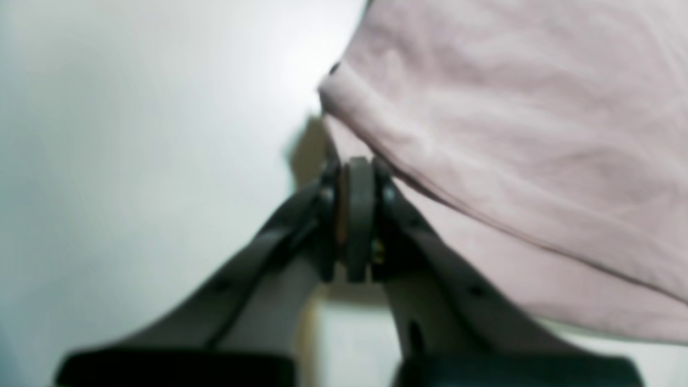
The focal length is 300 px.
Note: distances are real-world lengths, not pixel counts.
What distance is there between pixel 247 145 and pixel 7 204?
0.341ft

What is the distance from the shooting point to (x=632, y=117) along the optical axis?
21.3 centimetres

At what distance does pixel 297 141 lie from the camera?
15.7 centimetres

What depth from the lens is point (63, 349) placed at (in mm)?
135

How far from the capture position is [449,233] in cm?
17.0

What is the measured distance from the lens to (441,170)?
6.49 inches

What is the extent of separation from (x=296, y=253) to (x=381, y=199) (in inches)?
1.33

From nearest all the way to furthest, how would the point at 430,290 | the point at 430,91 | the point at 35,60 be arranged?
1. the point at 430,290
2. the point at 35,60
3. the point at 430,91

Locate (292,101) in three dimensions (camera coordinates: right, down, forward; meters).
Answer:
(-0.027, -0.048, 0.156)

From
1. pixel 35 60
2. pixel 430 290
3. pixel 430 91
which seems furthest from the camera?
pixel 430 91

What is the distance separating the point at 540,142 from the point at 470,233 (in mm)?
77

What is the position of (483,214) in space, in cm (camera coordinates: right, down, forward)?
(8.2, 1.2, 17.4)

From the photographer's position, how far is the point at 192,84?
14.4 centimetres

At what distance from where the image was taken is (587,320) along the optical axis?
7.36 inches

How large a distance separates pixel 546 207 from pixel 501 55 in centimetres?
9.9

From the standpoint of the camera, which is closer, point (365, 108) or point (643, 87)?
point (365, 108)

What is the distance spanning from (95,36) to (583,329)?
316 mm

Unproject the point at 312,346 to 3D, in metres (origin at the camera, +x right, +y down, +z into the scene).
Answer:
(-0.017, 0.082, 0.161)

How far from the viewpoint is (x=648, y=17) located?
0.716 feet

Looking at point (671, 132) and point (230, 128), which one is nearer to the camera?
point (230, 128)

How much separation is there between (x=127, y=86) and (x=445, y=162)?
16.2 centimetres

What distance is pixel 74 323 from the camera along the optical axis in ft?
0.444

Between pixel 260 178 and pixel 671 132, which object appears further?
pixel 671 132
